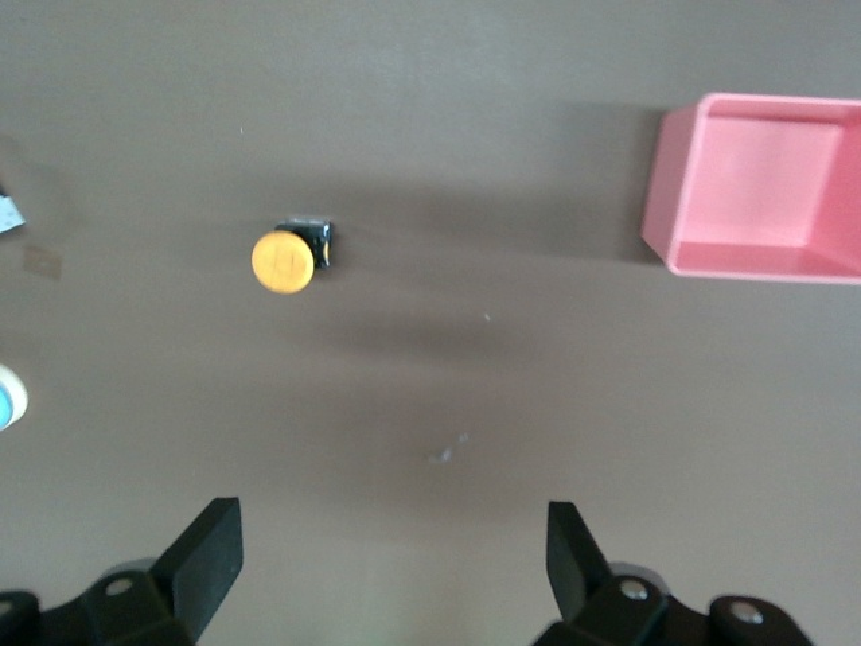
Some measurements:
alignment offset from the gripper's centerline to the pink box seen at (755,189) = right 25.1 cm and up 13.4 cm
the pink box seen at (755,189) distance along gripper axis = 23.4 cm
